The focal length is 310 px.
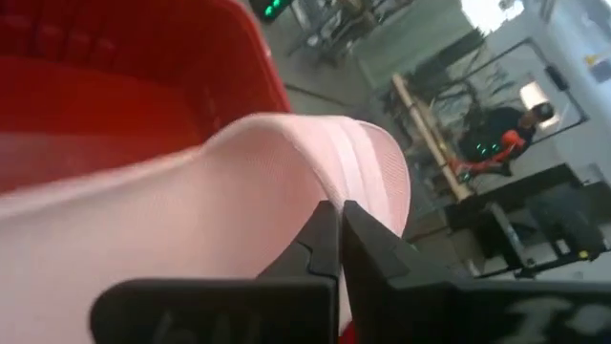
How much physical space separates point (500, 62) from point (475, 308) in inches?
165.15

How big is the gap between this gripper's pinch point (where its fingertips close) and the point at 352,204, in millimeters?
10

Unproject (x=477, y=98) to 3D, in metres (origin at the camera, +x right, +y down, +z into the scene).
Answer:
(1.934, -0.805, 3.428)

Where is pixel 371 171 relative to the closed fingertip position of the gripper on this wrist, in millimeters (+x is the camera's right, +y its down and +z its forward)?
(23, -18, 44)

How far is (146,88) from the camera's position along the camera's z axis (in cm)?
53.5

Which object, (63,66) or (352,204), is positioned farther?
(63,66)

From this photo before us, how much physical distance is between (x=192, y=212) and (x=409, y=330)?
12.9cm

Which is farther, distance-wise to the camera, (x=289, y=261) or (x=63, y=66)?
(x=63, y=66)

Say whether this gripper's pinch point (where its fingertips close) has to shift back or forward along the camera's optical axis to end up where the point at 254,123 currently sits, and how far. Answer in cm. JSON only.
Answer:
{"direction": "forward", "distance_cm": 3.2}

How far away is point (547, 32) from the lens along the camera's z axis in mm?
3270

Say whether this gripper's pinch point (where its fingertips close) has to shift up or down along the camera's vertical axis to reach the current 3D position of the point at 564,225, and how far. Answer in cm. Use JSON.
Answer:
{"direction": "down", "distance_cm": 43.7}

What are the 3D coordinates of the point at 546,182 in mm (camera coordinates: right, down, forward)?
(2326, 107, 2939)

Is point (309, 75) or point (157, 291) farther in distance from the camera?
point (309, 75)

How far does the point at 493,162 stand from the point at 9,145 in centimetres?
344.4

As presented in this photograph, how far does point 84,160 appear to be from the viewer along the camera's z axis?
1.354 ft

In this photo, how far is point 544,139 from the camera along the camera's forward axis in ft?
10.546

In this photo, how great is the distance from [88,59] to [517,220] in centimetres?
335.5

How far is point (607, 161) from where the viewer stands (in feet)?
9.958

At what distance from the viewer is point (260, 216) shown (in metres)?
0.156

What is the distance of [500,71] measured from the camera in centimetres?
340.4

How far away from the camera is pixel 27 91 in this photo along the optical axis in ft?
1.312

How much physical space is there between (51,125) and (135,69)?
162 mm

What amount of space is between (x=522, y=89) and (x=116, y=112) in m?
3.947

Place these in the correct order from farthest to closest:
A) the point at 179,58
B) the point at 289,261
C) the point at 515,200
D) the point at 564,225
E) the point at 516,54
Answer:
the point at 516,54, the point at 515,200, the point at 564,225, the point at 179,58, the point at 289,261

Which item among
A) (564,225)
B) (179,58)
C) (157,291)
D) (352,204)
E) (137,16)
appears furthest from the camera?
(564,225)

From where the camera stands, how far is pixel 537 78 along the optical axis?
3.232 meters

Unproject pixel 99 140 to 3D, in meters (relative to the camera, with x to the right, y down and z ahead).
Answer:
(-0.294, -0.043, 0.439)
